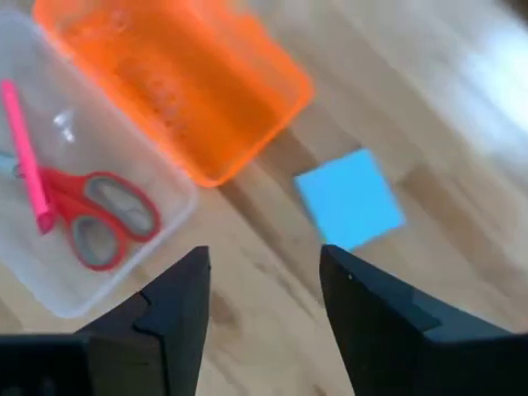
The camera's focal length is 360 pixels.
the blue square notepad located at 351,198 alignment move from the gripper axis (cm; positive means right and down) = 9.0, 5.5
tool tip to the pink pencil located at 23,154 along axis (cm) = 17.3
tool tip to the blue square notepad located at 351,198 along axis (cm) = 20.3
